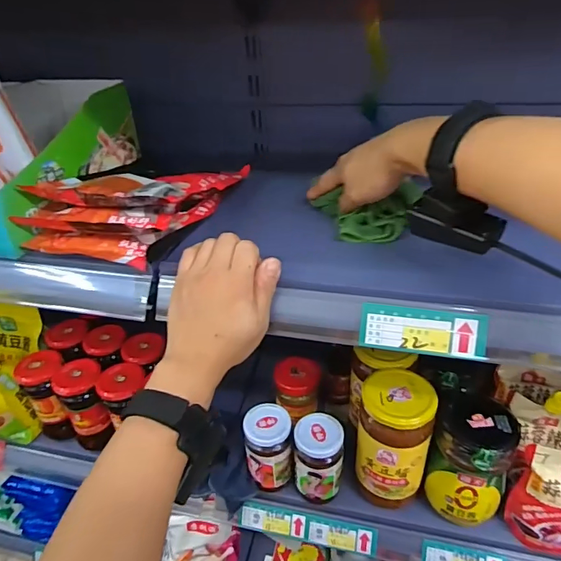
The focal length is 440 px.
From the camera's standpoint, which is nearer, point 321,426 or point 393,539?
point 321,426

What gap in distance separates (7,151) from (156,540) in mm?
380

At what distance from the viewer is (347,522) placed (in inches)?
22.43

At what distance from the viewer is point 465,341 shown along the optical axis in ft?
1.17

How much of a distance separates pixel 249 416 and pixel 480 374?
30.8cm

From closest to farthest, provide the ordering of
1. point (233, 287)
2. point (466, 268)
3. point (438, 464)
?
1. point (233, 287)
2. point (466, 268)
3. point (438, 464)

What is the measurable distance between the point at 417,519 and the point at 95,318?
1.788 ft

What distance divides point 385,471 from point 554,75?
675mm

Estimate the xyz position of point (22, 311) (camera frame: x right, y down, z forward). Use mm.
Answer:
(-409, 49, 704)

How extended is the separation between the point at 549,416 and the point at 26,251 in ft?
1.99

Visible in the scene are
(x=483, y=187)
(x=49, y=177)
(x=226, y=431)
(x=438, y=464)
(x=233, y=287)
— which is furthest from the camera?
(x=226, y=431)

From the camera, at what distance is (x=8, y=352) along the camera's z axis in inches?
28.26

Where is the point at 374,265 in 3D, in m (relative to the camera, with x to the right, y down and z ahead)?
(0.096, -0.015, 0.453)

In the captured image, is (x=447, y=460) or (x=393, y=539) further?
(x=393, y=539)

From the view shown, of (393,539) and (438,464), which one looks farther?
(393,539)

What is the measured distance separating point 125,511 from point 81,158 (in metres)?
0.39

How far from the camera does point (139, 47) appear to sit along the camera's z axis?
0.57 m

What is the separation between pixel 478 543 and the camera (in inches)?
21.27

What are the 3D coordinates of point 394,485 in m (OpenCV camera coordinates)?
(0.138, 0.248, 0.538)

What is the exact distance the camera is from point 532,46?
72.0 cm

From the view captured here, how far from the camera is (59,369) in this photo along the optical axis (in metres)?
0.62

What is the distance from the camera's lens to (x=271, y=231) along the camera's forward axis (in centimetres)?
49.4

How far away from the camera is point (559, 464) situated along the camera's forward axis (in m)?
0.47
